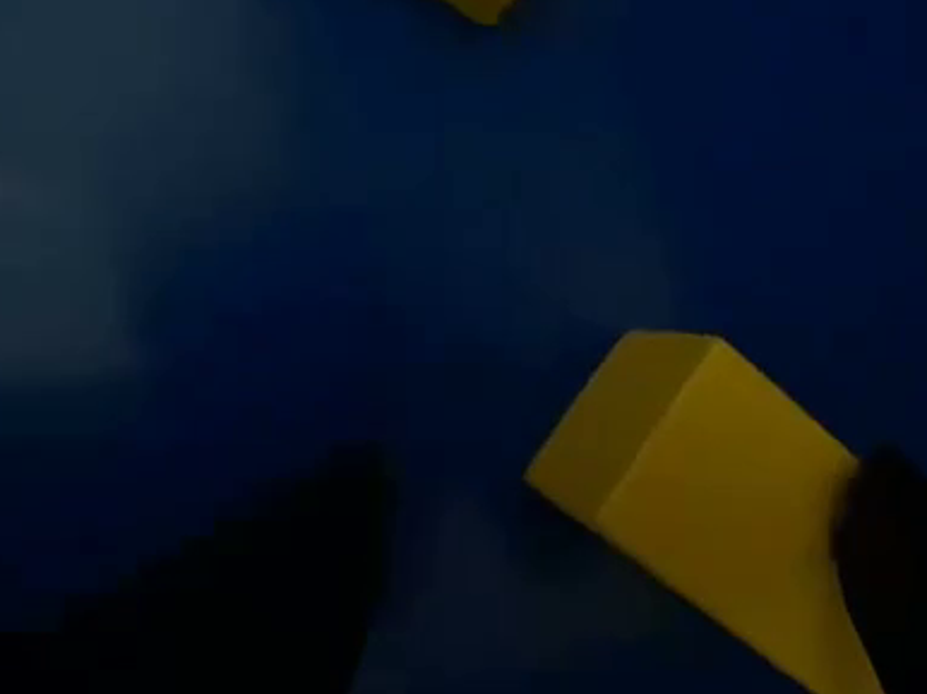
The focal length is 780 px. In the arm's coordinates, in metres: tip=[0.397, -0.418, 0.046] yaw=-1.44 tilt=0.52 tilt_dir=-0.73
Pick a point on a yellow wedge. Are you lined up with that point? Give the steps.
Yellow wedge: pixel (702, 491)
Spot straight below the gripper: (603, 469)
Gap right in the picture ≈ 0.005 m
Gap up in the picture ≈ 0.000 m
Picture right, in the arm's axes = (cos(yaw), sin(yaw)) = (cos(-1.44), sin(-1.44)) = (0.130, -0.991)
Picture up, in the arm's axes = (-sin(yaw), cos(yaw)) = (0.991, 0.130)
Move = gap right · picture right + gap up · picture up = 0.005 · (0.130, -0.991) + 0.000 · (0.991, 0.130) = (0.001, -0.005) m
Goal = tip + move = (0.397, -0.418) + (0.001, -0.005) = (0.398, -0.423) m
Length of the move = √(0.001² + (-0.005)²) = 0.005 m
Lined up (within 0.02 m)? 0.005 < 0.02, so yes
